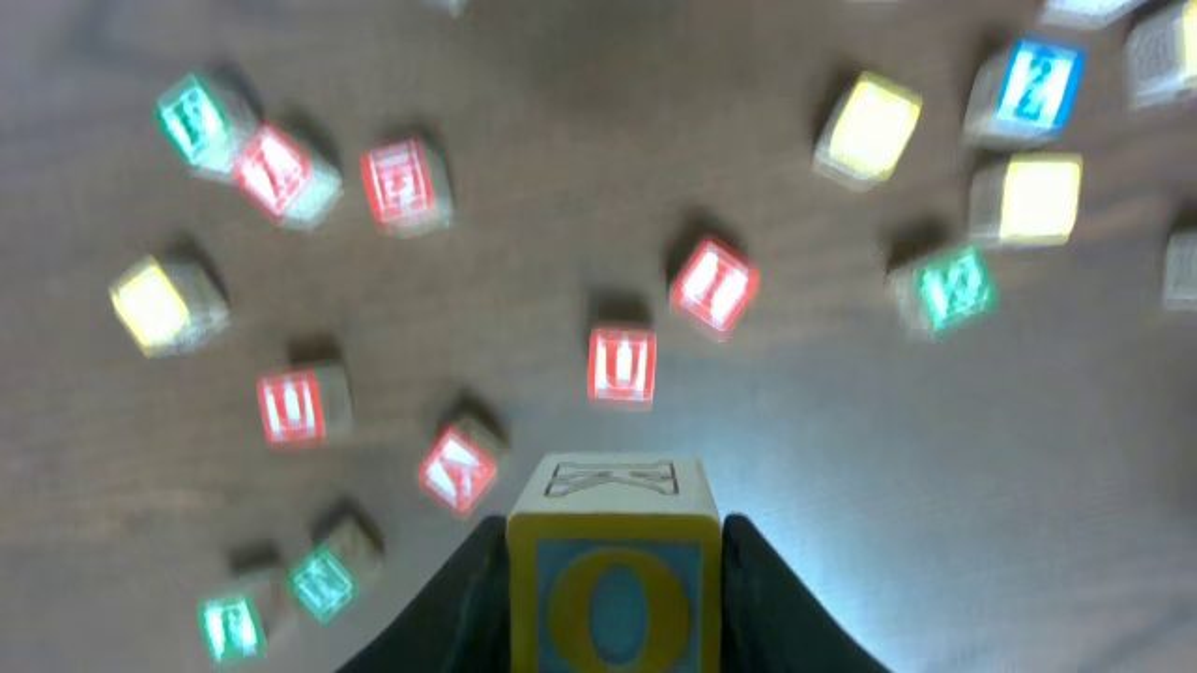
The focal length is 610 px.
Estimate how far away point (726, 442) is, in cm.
30.7
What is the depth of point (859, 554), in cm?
30.8
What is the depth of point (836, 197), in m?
0.294
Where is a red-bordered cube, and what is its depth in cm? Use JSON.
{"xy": [621, 380], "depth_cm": 27.7}
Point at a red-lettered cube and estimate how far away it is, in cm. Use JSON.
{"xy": [302, 393], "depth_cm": 28.8}
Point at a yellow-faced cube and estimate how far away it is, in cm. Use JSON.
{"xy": [870, 128], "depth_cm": 26.1}
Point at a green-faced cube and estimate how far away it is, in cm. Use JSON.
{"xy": [941, 286], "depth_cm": 26.6}
